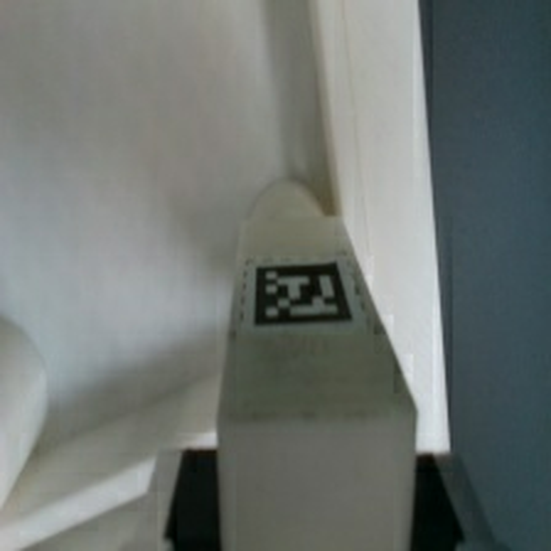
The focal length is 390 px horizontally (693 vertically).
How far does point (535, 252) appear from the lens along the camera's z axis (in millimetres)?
156

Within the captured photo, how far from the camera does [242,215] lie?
147 mm

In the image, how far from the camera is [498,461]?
17.4 centimetres

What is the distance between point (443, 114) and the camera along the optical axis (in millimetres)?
144

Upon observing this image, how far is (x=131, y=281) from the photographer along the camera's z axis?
0.487ft

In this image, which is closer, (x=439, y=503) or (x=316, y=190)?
(x=439, y=503)

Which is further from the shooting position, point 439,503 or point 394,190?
point 394,190

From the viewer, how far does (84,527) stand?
0.451 feet

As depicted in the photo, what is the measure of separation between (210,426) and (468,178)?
110mm

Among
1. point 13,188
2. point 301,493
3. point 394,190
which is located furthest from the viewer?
point 13,188

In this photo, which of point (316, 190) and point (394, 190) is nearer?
point (394, 190)

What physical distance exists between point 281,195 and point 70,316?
8.5cm

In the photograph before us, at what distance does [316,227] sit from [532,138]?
10.0cm

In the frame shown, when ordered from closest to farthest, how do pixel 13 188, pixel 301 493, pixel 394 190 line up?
pixel 301 493
pixel 394 190
pixel 13 188

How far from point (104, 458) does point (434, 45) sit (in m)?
0.145

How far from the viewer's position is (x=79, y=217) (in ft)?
0.470

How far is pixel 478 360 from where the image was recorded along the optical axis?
0.539ft

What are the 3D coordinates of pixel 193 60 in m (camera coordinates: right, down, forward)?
(-0.030, -0.041, 0.136)

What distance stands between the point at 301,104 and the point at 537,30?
0.086m

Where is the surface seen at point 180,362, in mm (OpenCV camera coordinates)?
(-39, 21, 155)

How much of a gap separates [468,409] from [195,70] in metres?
0.137

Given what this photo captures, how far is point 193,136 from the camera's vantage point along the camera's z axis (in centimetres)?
14.0

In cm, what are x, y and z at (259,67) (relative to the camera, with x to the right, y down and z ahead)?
(-0.7, -4.0, 13.7)
